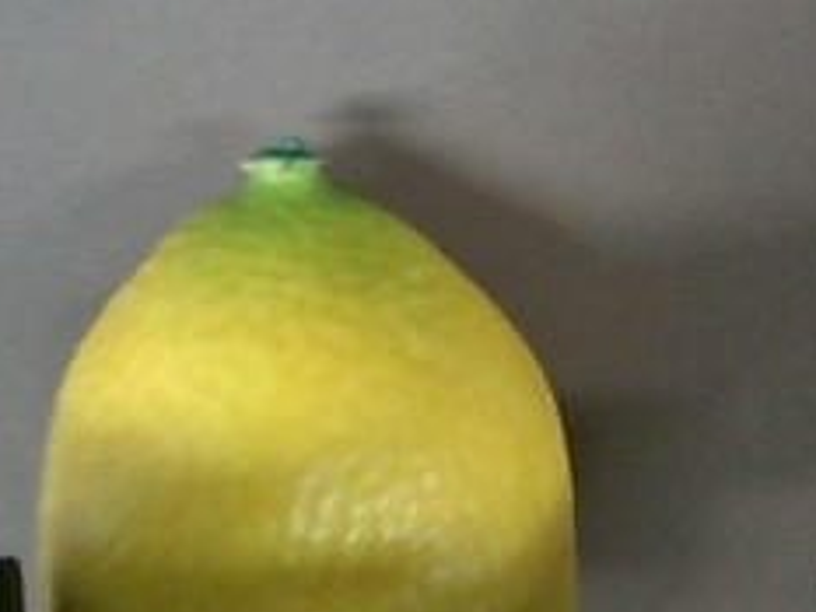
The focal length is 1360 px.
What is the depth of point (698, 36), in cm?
16.9
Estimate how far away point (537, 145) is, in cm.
17.5
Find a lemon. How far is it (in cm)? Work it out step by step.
Location: (309, 564)
Edge pixels: (45, 551), (573, 516)
Span in pixels = sqrt((573 - 45)^2 + (551 - 516)^2) = 529 px
True span: about 5.7 cm
Distance = focal length * true span / span in pixels = 1360 * 5.7 / 529 = 14.7 cm
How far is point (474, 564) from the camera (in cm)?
13.9
